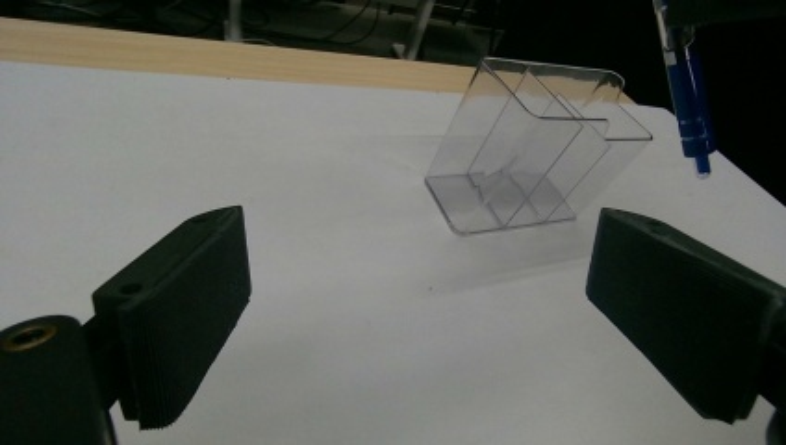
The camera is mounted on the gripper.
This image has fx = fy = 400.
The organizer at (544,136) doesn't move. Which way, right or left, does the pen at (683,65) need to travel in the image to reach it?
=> left
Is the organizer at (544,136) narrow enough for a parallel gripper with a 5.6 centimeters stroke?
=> no
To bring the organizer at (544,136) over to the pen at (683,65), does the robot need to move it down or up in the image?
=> up
